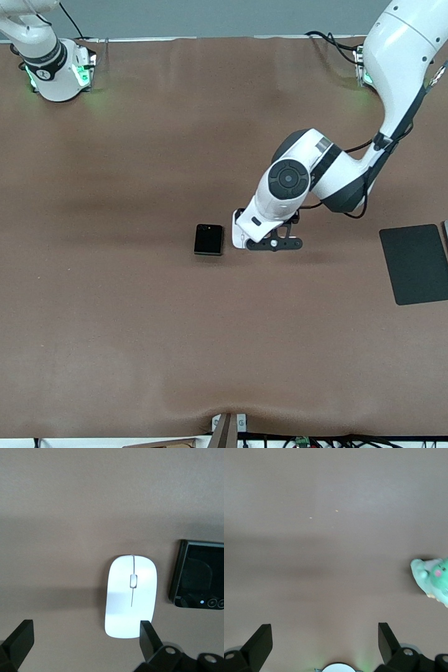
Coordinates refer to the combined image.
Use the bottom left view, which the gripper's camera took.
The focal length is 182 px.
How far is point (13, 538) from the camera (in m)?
0.205
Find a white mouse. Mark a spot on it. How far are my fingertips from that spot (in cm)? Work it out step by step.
Where the fingertips would meet: at (86, 630), depth: about 16.4 cm
White mouse: at (130, 596), depth: about 20.5 cm
Ahead = object depth - fingertip depth = 20.5 - 16.4 = 4.1 cm
Right of the fingertips: about 4.8 cm
Down from the fingertips: about -2.3 cm
Straight-line distance = sqrt(ahead^2 + right^2 + down^2) = sqrt(4.1^2 + 4.8^2 + (-2.3)^2) = 6.7 cm
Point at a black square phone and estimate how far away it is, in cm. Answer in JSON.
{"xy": [207, 573], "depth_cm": 20.9}
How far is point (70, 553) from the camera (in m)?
0.213
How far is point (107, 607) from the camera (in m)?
0.210
